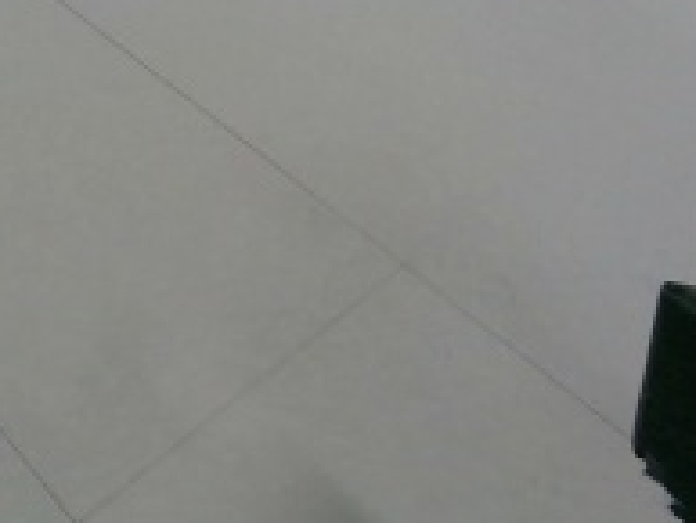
Query: The surface at (362,427) — depth in cm? Leave out the unit.
Result: 16.4
Query: How far is the surface at (319,380) from where the picture was taken in cm? Leave out the unit.
Result: 17.0
Query: Can you tell how far the surface at (55,351) is from the camera in cm? Leave out the unit.
Result: 16.5
Query: For this image, determine the depth of the surface at (647,495). (in cm) Leave out the unit.
Result: 16.3
